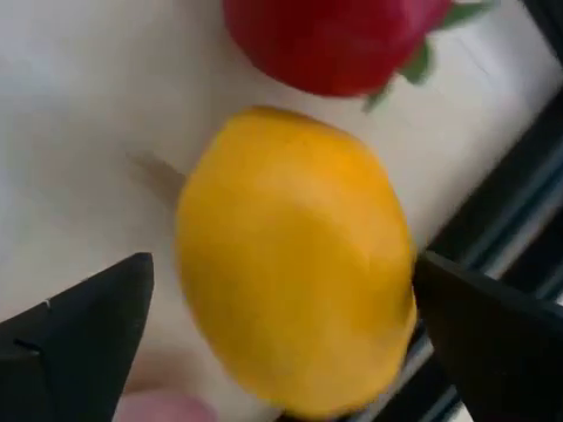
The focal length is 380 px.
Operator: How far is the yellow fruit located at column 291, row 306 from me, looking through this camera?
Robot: Looks like 10.4 cm.
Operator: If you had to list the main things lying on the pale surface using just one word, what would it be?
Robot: Fruit
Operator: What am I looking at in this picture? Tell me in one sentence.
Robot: A blurry close-up shows a yellow-orange fruit-like object between two dark gripper fingers, with a red fruit-like object with green leaves above it and part of a pink object at the bottom, on a pale surface.
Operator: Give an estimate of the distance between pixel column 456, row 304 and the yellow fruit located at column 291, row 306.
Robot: Best guess: 4.0 cm.
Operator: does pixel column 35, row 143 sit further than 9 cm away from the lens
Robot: yes
